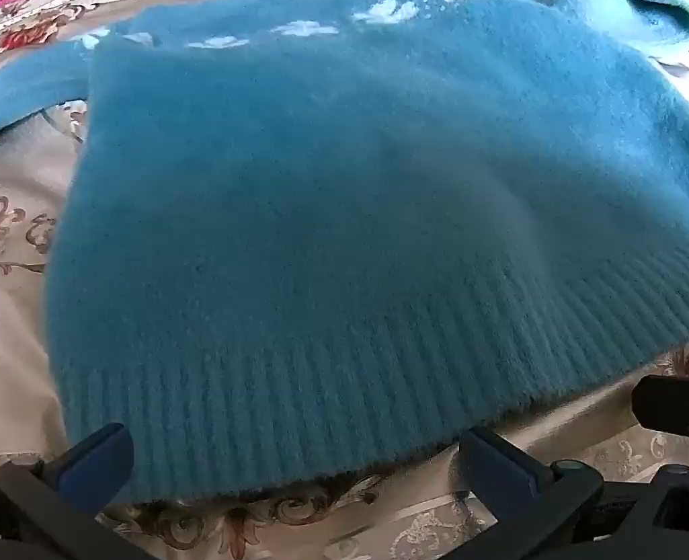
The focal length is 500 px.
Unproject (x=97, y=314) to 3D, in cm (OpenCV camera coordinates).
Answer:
(-9.2, 1.2, 16.9)

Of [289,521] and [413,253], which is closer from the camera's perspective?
[289,521]

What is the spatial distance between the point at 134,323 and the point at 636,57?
363mm

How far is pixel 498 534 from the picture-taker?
0.221 ft

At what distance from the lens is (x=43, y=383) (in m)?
0.164

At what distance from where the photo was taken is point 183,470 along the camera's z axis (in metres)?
0.141

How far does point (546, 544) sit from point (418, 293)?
113mm

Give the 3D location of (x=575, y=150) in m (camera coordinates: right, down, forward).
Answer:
(0.128, -0.072, 0.249)

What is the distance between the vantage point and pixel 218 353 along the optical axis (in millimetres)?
164

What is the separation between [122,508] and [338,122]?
207 mm

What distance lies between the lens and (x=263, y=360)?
163 mm

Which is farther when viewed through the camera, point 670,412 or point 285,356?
point 285,356

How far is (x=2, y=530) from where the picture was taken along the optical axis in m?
0.069

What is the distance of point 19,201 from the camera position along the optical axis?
0.776ft

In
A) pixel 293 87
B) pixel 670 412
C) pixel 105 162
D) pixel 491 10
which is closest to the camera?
pixel 670 412

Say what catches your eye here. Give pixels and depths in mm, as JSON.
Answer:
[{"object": "ribbed hem", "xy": [292, 385], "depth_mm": 159}]

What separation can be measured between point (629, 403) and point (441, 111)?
184 mm

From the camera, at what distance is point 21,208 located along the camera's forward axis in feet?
0.763
